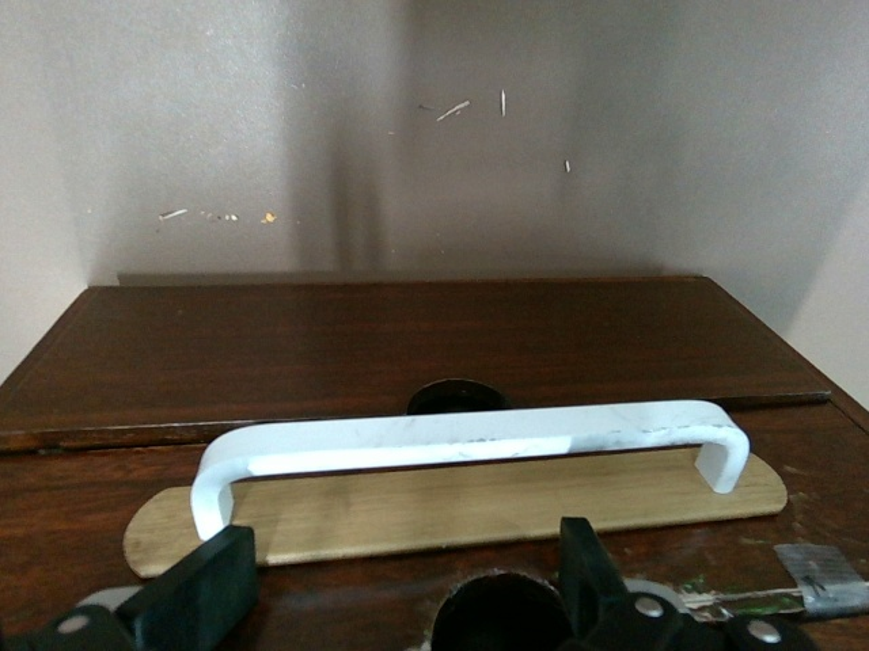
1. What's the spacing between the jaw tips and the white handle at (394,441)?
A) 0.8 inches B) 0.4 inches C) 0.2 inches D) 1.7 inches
D)
